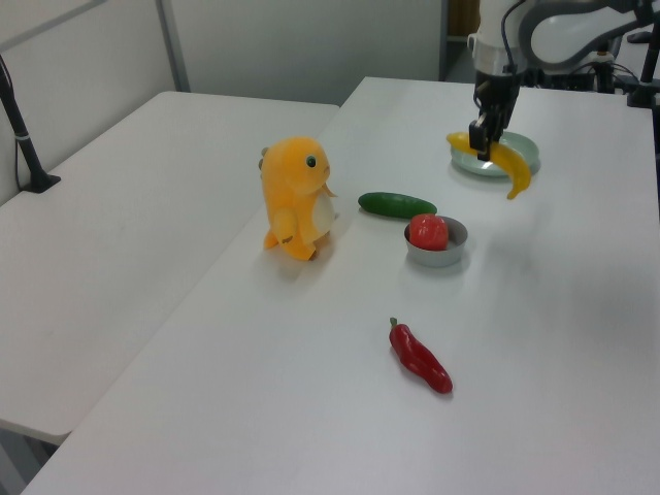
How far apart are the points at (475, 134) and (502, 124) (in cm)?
7.5
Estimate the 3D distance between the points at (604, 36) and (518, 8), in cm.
14.8
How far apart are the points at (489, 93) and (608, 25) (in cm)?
24.0
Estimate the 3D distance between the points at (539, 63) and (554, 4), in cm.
8.0
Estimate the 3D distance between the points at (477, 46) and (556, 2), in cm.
17.2
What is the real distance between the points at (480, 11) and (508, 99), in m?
0.154
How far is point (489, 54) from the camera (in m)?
1.003
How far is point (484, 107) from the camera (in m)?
1.072
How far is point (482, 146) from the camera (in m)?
1.112
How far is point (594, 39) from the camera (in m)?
0.856
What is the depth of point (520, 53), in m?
0.996
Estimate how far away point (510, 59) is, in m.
0.998
